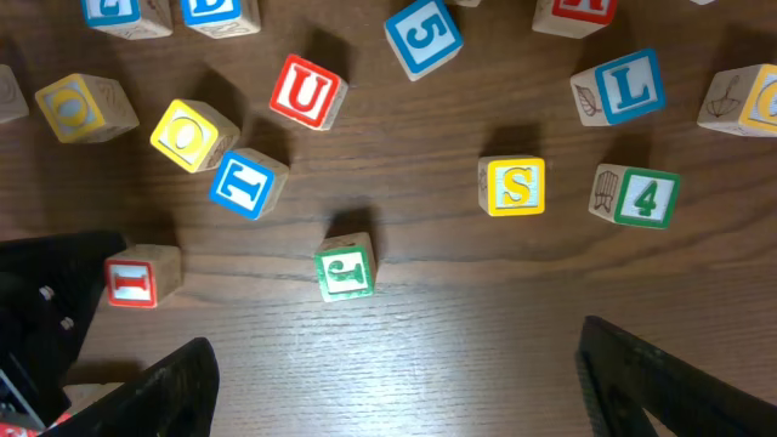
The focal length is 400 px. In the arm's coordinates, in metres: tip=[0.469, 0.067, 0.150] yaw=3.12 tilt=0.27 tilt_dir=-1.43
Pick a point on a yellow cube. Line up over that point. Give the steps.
Yellow cube: at (511, 175)
Going straight down, the gripper lands at: (397, 233)
Error right in the image ≈ 0.061 m
Error up in the image ≈ 0.039 m
Image right, in the arm's axes = (cos(yaw), sin(yaw)) = (cos(3.12), sin(3.12)) = (-1.000, 0.022)
Image up, in the arm's axes = (-sin(yaw), cos(yaw)) = (-0.022, -1.000)
Move = error right × image right + error up × image up = 0.061 × (-1.000, 0.022) + 0.039 × (-0.022, -1.000) = (-0.062, -0.038) m
New position = tip + move = (0.469, 0.067) + (-0.062, -0.038) = (0.407, 0.029) m
Distance to move = √((-0.062)² + (-0.038)²) = 0.073 m
Already lined up (within 0.02 m)? 0.073 ≥ 0.02, so no
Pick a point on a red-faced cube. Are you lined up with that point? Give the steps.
Red-faced cube: at (308, 95)
Going straight down, the gripper lands at: (397, 233)
Error right in the image ≈ -0.046 m
Error up in the image ≈ 0.079 m
Image right, in the arm's axes = (cos(yaw), sin(yaw)) = (cos(3.12), sin(3.12)) = (-1.000, 0.022)
Image up, in the arm's axes = (-sin(yaw), cos(yaw)) = (-0.022, -1.000)
Move = error right × image right + error up × image up = -0.046 × (-1.000, 0.022) + 0.079 × (-0.022, -1.000) = (0.044, -0.080) m
New position = tip + move = (0.469, 0.067) + (0.044, -0.080) = (0.513, -0.013) m
Distance to move = √(0.044² + (-0.080)²) = 0.091 m
Lined up (within 0.02 m)? 0.091 ≥ 0.02, so no
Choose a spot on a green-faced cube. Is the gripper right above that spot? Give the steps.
Green-faced cube: at (635, 192)
Going straight down, the gripper lands at: (397, 233)
Error right in the image ≈ 0.126 m
Error up in the image ≈ 0.031 m
Image right, in the arm's axes = (cos(yaw), sin(yaw)) = (cos(3.12), sin(3.12)) = (-1.000, 0.022)
Image up, in the arm's axes = (-sin(yaw), cos(yaw)) = (-0.022, -1.000)
Move = error right × image right + error up × image up = 0.126 × (-1.000, 0.022) + 0.031 × (-0.022, -1.000) = (-0.127, -0.028) m
New position = tip + move = (0.469, 0.067) + (-0.127, -0.028) = (0.342, 0.039) m
Distance to move = √((-0.127)² + (-0.028)²) = 0.130 m
Lined up (within 0.02 m)? 0.130 ≥ 0.02, so no
